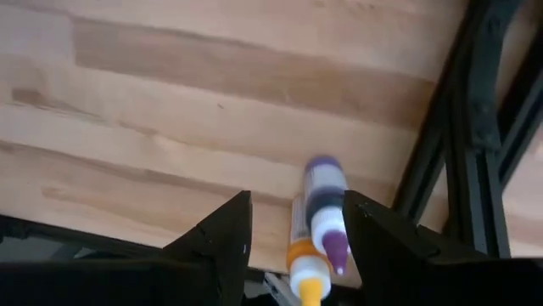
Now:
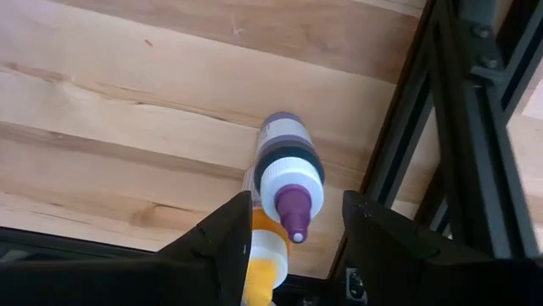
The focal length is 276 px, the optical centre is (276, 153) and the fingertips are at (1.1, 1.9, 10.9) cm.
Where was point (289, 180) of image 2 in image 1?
[333, 226]
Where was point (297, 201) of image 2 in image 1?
[339, 244]
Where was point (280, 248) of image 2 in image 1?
[325, 271]
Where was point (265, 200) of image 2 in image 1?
[315, 237]
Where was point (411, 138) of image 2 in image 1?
[429, 181]
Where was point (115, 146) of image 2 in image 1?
[192, 180]
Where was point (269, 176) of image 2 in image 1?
[317, 218]
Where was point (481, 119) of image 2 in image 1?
[479, 179]
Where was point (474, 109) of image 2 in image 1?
[473, 172]
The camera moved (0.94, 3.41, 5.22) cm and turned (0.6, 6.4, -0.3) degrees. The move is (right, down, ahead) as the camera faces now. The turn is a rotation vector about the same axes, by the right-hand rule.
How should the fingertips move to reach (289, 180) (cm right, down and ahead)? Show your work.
Same point in image 1: (333, 226)
Lens distortion: small
With the camera's turn undone = (333, 226) rotated by (-0.6, -6.4, 0.3) degrees = (301, 228)
Parallax in y = 228 − 180 = 48 px
Pixels from centre = 228 − 153 = 75 px
Depth = (focal length × move down − pixels from centre × move ahead) ÷ parallax = (276 × 3.41 − 75 × 5.22) ÷ 48 = (941.16 − 391.5) ÷ 48 = 549.66 ÷ 48 = 11.5 cm
Right of the camera = (x − centre x) × depth ÷ focal length = (289 − 276) × 11.5 ÷ 276 = 0.5 cm
Down from the camera = (y − centre y) × depth ÷ focal length = (180 − 153) × 11.5 ÷ 276 = 1.1 cm
Offset = (right, down, depth) − fingertips = (0.5, 1.1, 11.5) − (1.1, 1.9, 10.9) = (-0.6, -0.8, 0.6) cm
Would closing now pinch that exact spot? maybe
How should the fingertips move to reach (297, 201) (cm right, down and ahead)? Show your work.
Same point in image 1: (339, 244)
Lens distortion: small
With the camera's turn undone = (339, 244) rotated by (-0.6, -6.4, 0.3) degrees = (307, 246)
Parallax in y = 246 − 201 = 45 px
Pixels from centre = 246 − 153 = 93 px
Depth = (focal length × move down − pixels from centre × move ahead) ÷ parallax = (276 × 3.41 − 93 × 5.22) ÷ 45 = (941.16 − 485.46) ÷ 45 = 455.7 ÷ 45 = 10.1 cm
Right of the camera = (x − centre x) × depth ÷ focal length = (297 − 276) × 10.1 ÷ 276 = 0.8 cm
Down from the camera = (y − centre y) × depth ÷ focal length = (201 − 153) × 10.1 ÷ 276 = 1.8 cm
Offset = (right, down, depth) − fingertips = (0.8, 1.8, 10.1) − (1.1, 1.9, 10.9) = (-0.3, -0.1, -0.8) cm
Would closing now pinch that exact spot? yes
